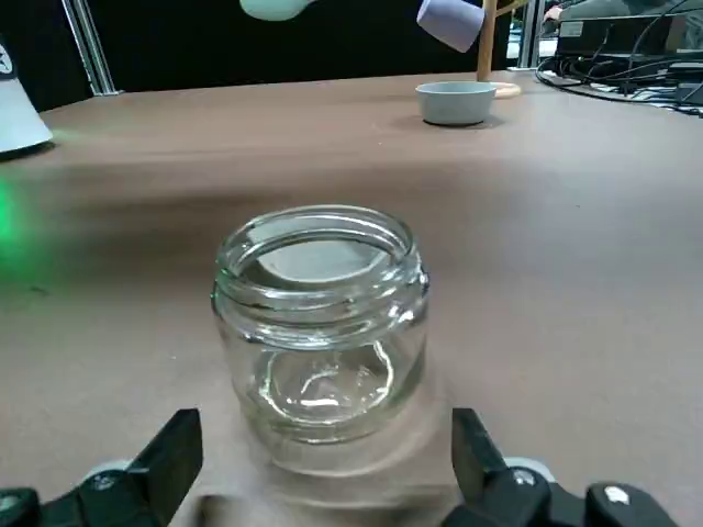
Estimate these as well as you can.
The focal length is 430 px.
Depth-wise, along the approach, the jar at x=321, y=290 lies in front of the fingers by 4 cm.
In the camera picture, the vertical way to aim at the jar at x=321, y=290 is up.
